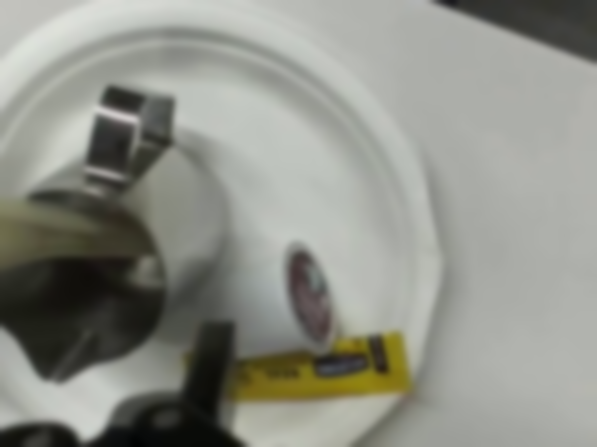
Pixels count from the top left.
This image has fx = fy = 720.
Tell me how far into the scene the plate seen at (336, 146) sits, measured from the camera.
0.310m.

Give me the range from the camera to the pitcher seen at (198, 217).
0.288m.

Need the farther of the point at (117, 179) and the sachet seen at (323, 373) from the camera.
The sachet seen at (323, 373).

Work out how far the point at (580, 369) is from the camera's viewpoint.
0.328m.

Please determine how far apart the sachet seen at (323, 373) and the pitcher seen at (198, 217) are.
0.094m.

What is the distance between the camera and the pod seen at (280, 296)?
0.286m.

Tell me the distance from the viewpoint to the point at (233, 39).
0.294m.

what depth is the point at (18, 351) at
0.342m.

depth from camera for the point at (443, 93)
0.305m.

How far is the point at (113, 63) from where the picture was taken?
0.308m.

